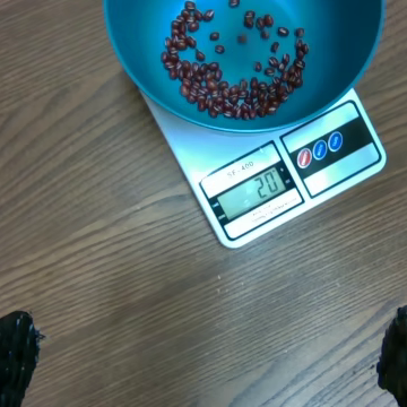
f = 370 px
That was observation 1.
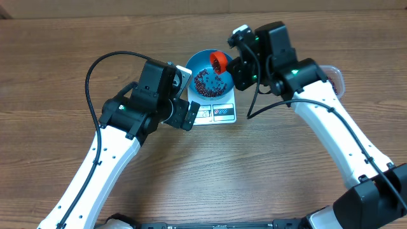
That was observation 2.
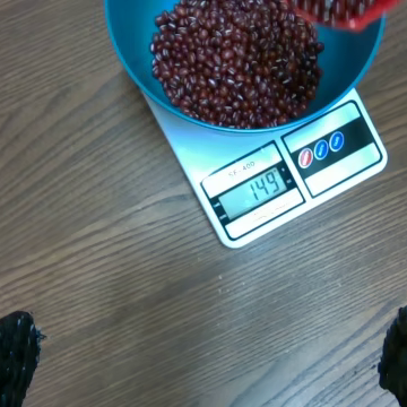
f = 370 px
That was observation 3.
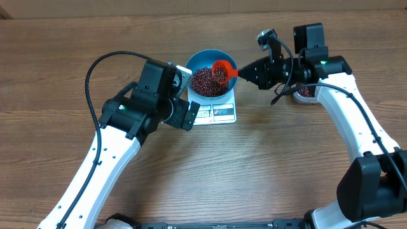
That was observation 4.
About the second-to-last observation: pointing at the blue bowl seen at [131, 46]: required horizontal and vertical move left 5.5 centimetres, up 5.9 centimetres
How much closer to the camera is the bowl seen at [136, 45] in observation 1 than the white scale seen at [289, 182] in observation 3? 4.3 centimetres
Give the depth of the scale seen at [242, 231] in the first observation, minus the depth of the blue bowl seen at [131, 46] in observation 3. 5.0 centimetres
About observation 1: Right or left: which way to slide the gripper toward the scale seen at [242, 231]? right
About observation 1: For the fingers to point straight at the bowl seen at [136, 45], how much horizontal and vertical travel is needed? left 5.4 centimetres, up 6.0 centimetres
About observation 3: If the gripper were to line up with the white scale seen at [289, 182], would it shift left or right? right
